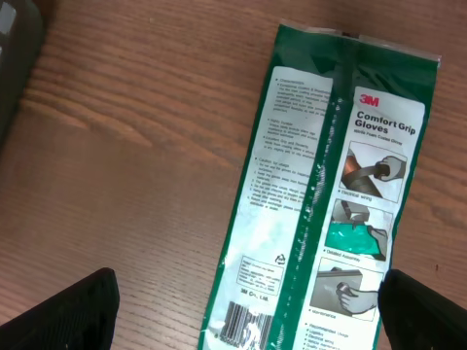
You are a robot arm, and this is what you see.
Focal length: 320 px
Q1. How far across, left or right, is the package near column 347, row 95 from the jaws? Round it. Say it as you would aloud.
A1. right by eight centimetres

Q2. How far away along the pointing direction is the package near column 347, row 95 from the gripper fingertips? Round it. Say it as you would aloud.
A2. nineteen centimetres

